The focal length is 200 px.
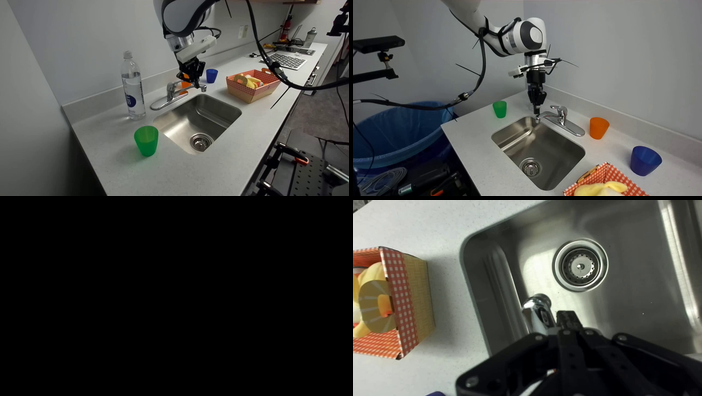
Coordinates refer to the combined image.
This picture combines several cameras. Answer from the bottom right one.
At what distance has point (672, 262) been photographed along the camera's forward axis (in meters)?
0.37

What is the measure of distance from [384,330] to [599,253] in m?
0.42

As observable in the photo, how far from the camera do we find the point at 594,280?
0.45 meters

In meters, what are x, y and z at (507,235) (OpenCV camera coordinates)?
(-0.047, -0.144, 0.456)

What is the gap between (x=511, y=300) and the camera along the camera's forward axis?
1.608 feet

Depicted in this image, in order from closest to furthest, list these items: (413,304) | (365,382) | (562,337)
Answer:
(562,337)
(413,304)
(365,382)

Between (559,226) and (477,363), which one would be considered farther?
(559,226)

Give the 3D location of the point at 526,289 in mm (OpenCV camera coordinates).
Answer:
(-4, -22, 496)

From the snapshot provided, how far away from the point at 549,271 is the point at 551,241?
68mm

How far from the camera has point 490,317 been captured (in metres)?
0.43

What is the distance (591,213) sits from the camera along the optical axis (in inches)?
16.32

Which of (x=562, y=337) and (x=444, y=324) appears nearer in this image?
(x=562, y=337)

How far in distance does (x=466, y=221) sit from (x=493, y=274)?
14.9 cm

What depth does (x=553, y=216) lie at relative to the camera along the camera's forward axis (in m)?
0.43

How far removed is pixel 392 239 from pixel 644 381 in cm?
50.8

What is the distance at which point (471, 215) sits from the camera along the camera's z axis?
13.79 inches

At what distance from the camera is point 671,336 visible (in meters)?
0.40

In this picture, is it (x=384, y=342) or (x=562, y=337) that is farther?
(x=384, y=342)

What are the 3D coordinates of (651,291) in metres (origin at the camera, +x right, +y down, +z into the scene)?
(0.249, -0.014, 0.405)

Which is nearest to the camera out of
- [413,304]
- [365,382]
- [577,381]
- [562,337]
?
[577,381]

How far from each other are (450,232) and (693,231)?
1.393 ft

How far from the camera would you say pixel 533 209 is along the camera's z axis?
1.057ft

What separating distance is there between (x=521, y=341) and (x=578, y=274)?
0.38 metres
